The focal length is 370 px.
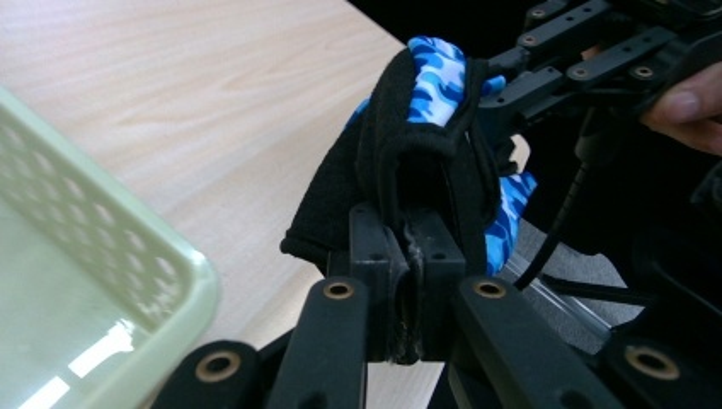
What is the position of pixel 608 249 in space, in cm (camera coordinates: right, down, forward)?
(91.8, 16.6, 136.1)

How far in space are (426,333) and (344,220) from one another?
37 mm

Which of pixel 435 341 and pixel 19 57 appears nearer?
pixel 435 341

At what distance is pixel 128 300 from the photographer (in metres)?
0.17

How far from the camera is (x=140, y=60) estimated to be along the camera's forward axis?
28.1 cm

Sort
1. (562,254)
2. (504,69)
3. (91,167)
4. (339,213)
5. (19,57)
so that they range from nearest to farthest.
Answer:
(339,213) < (91,167) < (504,69) < (19,57) < (562,254)

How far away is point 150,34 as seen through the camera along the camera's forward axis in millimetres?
303

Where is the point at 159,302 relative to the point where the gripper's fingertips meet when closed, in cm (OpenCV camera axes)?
(-9.3, 3.3, 3.8)

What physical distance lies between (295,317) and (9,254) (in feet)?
0.46

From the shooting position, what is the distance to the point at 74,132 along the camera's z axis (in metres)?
0.22

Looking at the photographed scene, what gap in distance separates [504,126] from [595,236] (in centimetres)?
143.8

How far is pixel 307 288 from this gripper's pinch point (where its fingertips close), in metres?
0.13

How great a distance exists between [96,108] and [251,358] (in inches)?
10.06

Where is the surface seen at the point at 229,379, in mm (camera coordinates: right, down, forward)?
(-19, 25, 53)

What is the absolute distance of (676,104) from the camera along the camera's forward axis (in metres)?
0.16

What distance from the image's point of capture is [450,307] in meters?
0.07

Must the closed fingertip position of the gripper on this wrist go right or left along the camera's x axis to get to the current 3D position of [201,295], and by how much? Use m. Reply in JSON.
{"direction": "left", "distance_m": 0.060}

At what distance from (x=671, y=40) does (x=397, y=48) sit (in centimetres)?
37.8

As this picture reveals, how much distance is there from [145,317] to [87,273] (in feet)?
0.12

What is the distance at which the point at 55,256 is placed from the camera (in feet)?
0.58

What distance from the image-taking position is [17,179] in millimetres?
156

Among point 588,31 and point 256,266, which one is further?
point 256,266

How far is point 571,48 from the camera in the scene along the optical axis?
0.573ft

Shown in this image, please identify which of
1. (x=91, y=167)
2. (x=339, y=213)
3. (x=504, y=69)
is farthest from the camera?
(x=504, y=69)

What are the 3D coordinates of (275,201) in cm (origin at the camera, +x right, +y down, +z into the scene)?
(-6.0, -0.2, 25.6)

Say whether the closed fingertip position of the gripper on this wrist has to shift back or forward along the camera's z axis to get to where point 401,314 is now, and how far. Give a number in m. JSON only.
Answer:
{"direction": "back", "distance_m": 0.033}

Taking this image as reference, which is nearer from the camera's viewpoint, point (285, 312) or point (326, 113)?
point (285, 312)
